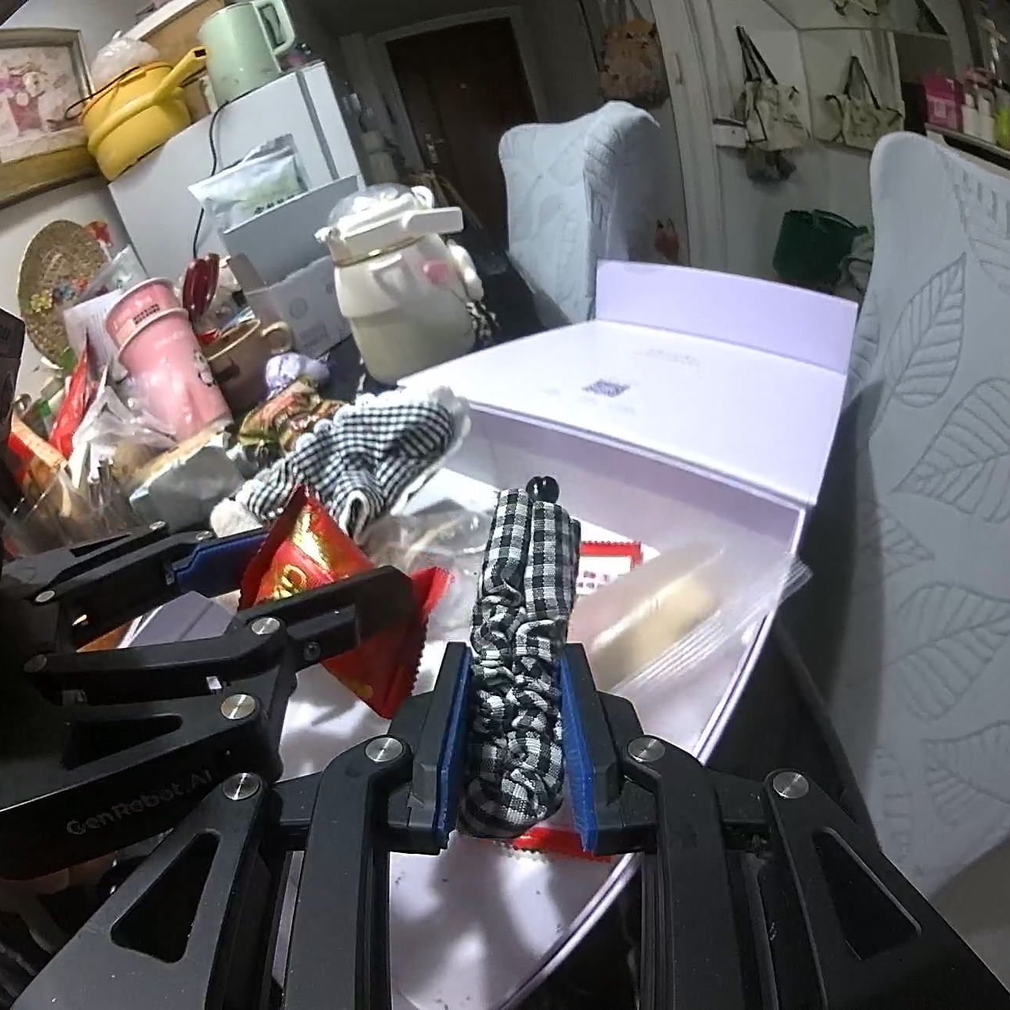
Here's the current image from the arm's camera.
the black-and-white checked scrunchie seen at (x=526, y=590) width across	2 cm.
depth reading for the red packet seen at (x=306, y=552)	14 cm.
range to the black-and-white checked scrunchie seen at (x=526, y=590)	12 cm.
